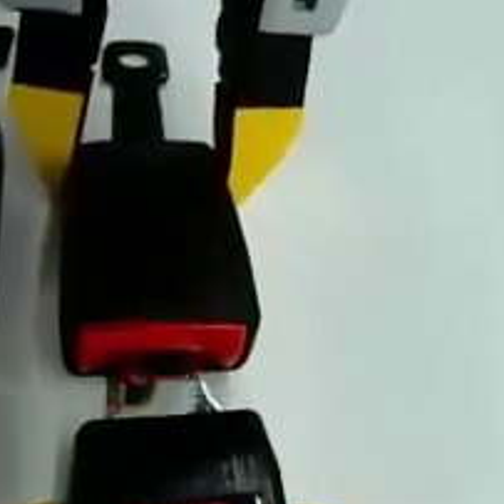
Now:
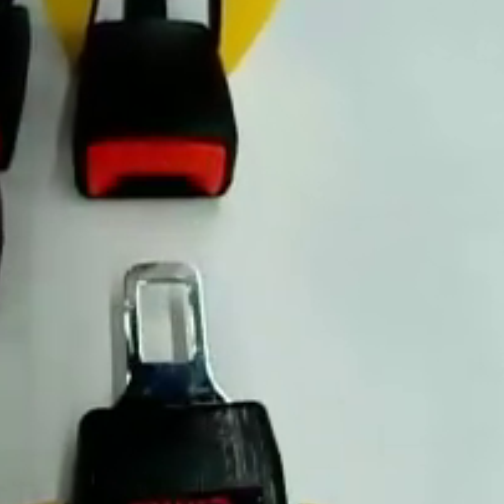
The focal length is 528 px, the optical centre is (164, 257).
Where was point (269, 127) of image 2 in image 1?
[286, 270]
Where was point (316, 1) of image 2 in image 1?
[331, 93]
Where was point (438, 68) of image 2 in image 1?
[462, 171]
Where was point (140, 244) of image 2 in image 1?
hidden
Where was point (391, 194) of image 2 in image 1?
[418, 344]
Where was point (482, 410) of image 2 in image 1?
out of view
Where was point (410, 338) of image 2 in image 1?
out of view
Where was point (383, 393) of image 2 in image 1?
out of view
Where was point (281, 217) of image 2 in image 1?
[302, 387]
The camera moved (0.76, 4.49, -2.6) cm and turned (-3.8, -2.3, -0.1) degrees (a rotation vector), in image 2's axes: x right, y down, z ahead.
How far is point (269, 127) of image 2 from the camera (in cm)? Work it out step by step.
Match in image 1: (286, 270)
Lens distortion: small
Without the rotation = (286, 270) rotated by (3.8, 2.3, 0.1) degrees = (309, 235)
Disparity in y = 235 − 127 = 108 px
Pixels from centre = 235 − 257 = -22 px
Depth = (focal length × move down − pixels from centre × move ahead) ÷ disparity = (528 × 4.49 − (-22) × (-2.6)) ÷ 108 = (2370.72 − 57.2) ÷ 108 = 2313.52 ÷ 108 = 21.4 cm
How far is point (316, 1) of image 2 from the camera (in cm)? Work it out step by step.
Match in image 1: (331, 93)
Lens distortion: too large to triangulate
Estimated depth ≈ 25.6 cm
